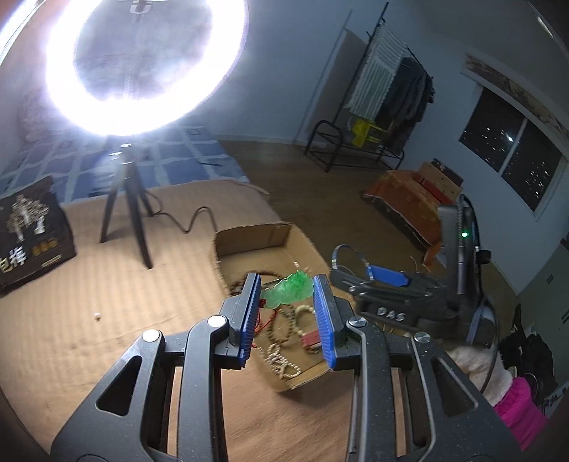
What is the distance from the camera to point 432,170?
1.459 m

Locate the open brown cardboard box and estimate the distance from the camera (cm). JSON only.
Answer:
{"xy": [248, 236], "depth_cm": 38.7}

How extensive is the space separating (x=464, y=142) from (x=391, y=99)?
1.439 m

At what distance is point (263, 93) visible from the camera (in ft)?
5.113

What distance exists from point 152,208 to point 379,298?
0.458m

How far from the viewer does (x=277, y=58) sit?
136.9 cm

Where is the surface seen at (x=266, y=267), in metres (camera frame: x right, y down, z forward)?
(-0.033, 0.079, 0.398)

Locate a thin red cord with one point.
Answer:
(267, 321)

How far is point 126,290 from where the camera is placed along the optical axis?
0.268 m

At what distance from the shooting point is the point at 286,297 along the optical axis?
0.116 meters

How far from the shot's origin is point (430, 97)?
75.05 inches

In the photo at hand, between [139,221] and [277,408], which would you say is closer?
[277,408]

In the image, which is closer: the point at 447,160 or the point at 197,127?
the point at 197,127

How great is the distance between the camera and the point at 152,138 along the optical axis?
68.3cm

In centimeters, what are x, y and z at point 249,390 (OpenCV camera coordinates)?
(-4.8, 22.2, 22.7)

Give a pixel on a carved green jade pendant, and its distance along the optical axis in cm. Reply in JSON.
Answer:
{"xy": [287, 291], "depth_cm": 11.6}

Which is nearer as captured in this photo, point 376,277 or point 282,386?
point 282,386

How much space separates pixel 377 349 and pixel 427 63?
3.574 metres

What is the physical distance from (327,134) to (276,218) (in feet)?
5.251

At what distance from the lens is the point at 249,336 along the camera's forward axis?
77 millimetres
